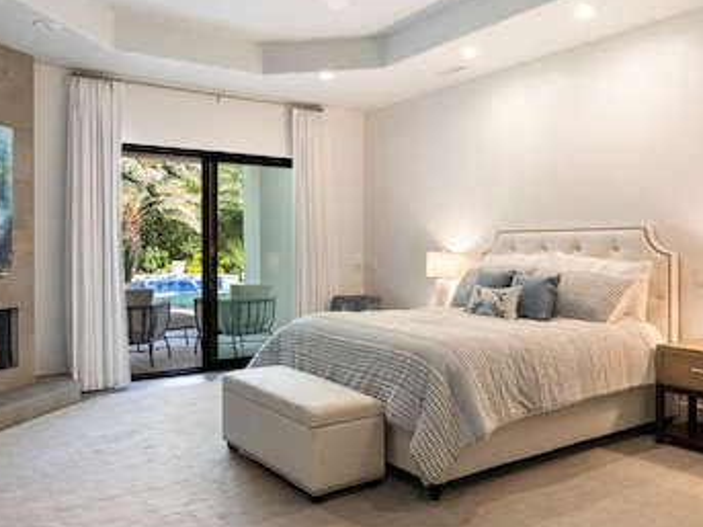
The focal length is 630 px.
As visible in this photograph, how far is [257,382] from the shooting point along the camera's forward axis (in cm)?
365

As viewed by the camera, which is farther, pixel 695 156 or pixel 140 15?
pixel 140 15

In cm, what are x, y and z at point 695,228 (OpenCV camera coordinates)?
(236, -24, 416)

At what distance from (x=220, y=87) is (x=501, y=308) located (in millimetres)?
3722

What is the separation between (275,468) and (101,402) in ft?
8.57

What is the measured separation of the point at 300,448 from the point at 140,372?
12.3 ft

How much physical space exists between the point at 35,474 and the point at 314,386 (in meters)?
1.66

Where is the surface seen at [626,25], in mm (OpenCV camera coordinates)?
(2001, -1725, 4459)

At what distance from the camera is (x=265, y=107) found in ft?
22.8

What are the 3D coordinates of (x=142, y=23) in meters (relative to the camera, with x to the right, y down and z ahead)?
(-1.70, -1.97, 5.33)

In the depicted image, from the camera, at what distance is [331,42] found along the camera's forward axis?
581cm

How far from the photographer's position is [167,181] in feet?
21.2

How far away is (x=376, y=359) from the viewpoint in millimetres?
3445

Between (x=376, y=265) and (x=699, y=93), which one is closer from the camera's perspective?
(x=699, y=93)

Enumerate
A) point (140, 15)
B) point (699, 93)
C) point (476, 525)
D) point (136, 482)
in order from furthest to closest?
point (140, 15) → point (699, 93) → point (136, 482) → point (476, 525)

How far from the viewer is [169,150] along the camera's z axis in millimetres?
6404

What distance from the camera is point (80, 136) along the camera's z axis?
5.80 meters

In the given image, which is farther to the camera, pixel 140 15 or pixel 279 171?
pixel 279 171

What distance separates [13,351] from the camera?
210 inches

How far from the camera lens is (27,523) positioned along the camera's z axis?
300cm

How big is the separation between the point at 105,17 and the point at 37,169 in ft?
4.94

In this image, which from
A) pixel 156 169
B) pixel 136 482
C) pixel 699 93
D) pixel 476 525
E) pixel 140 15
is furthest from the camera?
pixel 156 169

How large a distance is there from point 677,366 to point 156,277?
4.78 metres
